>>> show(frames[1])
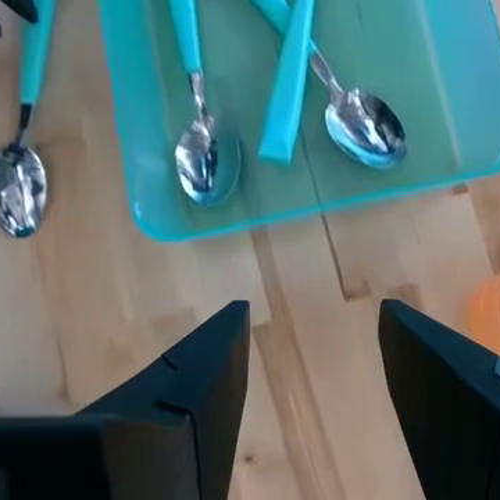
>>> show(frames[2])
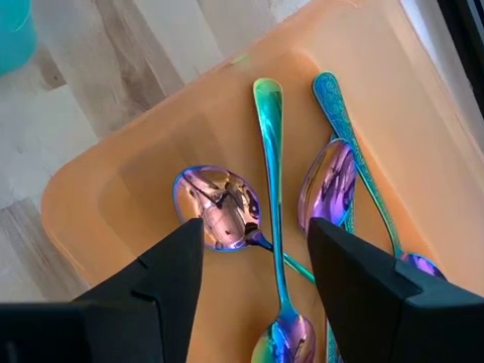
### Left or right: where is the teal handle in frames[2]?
right

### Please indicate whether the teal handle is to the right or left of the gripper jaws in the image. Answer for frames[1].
left

